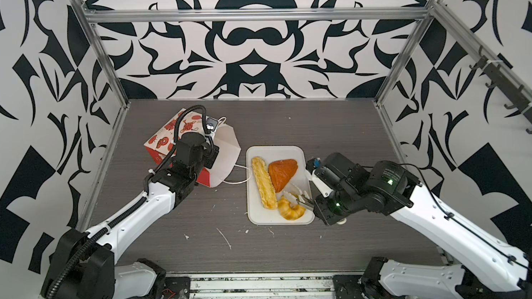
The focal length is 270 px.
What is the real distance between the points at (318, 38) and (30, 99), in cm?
96.3
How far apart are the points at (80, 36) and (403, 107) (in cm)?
128.1
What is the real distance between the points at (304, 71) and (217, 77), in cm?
37.6
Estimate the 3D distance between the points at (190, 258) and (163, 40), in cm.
77.9
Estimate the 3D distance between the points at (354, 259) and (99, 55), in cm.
115.2
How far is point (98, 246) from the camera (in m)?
0.423
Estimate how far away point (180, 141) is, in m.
0.622
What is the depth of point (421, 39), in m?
1.008
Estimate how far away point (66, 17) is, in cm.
89.3
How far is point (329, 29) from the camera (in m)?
1.022
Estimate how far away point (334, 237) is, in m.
0.860
